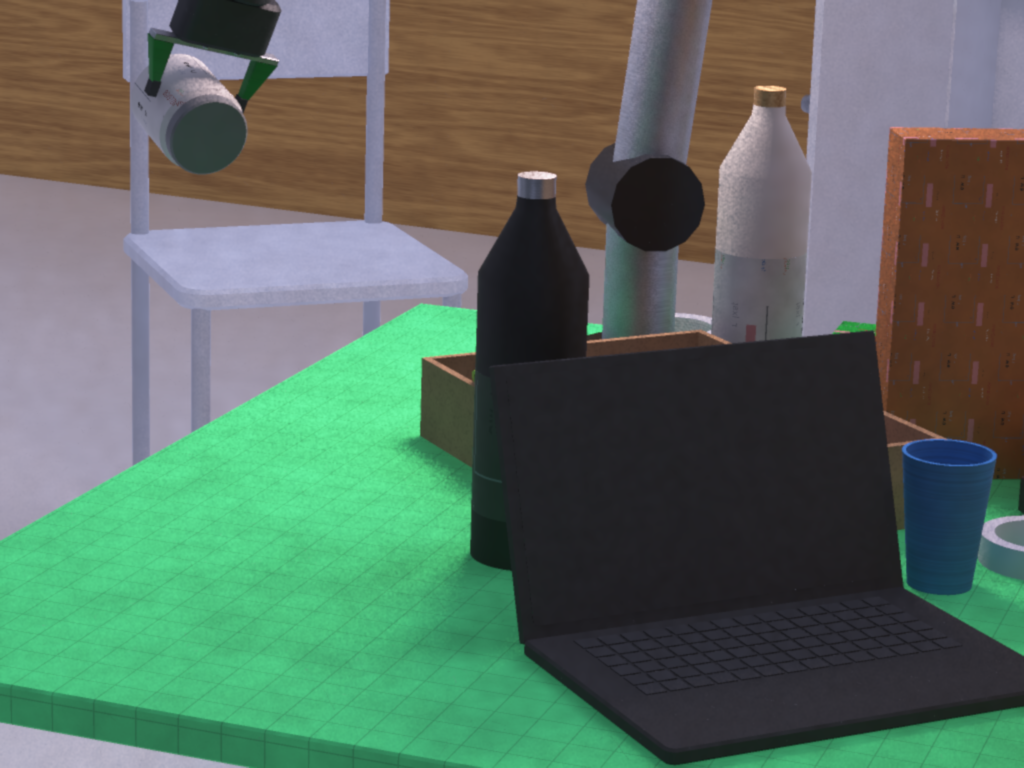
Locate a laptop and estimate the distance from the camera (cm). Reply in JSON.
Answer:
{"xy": [726, 549], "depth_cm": 202.3}

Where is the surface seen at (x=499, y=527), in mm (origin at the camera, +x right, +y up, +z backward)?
(-10, -114, -2125)

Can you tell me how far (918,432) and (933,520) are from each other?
0.688 feet

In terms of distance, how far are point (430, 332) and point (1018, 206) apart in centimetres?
74.8

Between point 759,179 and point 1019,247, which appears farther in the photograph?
point 759,179

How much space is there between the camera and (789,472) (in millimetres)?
2051

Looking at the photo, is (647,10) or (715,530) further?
(647,10)

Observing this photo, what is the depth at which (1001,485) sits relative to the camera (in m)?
2.39

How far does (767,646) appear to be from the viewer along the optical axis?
6.393 ft

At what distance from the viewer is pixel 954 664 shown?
192.8 cm

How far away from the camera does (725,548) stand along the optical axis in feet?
6.64

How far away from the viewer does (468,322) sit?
2910mm

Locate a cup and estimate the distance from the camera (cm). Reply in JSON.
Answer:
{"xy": [944, 512], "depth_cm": 208.1}

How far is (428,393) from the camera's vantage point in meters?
2.46

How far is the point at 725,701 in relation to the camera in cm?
184.6

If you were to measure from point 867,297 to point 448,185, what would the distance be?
8.542ft

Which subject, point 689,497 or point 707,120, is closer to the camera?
point 689,497

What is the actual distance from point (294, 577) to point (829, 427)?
43.2 centimetres

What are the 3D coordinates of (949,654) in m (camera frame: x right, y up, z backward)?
(0.317, -0.196, -1.947)
